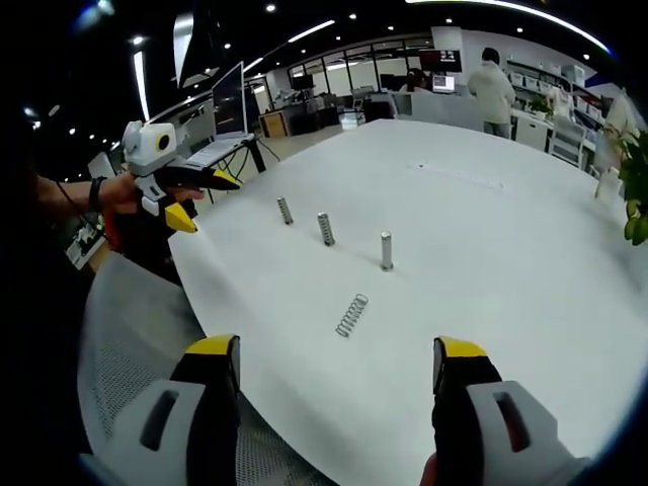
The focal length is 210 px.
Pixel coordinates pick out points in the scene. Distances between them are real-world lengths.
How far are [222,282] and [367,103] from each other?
4.969m

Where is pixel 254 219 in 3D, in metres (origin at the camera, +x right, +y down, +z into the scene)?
(-0.177, -0.064, 0.461)

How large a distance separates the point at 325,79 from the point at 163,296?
640.1 centimetres

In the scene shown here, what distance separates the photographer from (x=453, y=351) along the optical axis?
78mm

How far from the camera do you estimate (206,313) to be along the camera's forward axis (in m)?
0.286

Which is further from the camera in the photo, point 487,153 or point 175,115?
point 175,115

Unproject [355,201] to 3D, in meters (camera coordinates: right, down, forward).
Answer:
(0.047, -0.092, 0.426)

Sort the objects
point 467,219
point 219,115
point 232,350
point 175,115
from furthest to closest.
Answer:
1. point 175,115
2. point 219,115
3. point 467,219
4. point 232,350

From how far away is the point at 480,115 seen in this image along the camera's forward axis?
2.880 ft

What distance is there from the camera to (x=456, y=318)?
20.9 cm

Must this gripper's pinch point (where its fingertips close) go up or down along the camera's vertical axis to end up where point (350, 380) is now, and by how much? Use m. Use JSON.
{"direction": "down", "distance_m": 0.073}

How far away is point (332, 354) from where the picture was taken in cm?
21.3

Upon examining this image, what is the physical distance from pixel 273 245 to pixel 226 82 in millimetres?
608

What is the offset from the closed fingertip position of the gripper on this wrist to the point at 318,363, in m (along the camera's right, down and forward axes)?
(-0.019, 0.065, 0.082)

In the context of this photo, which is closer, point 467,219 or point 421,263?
point 421,263

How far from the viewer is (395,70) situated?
4.150 metres

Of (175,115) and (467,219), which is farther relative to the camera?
(175,115)

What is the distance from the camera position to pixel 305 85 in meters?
4.059

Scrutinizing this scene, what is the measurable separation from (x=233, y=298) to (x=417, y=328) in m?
0.263

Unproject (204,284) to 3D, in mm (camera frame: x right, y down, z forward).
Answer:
(-234, 67, 336)

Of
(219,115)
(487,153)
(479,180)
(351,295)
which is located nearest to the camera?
(351,295)

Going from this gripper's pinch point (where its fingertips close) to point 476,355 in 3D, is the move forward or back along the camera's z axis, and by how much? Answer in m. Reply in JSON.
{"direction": "back", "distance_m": 0.056}

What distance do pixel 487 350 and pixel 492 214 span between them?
269 millimetres

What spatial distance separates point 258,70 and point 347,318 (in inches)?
271.99

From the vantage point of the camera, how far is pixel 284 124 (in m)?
4.364

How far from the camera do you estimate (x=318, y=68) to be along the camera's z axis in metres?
4.461

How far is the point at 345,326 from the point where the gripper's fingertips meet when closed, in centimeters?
11.5
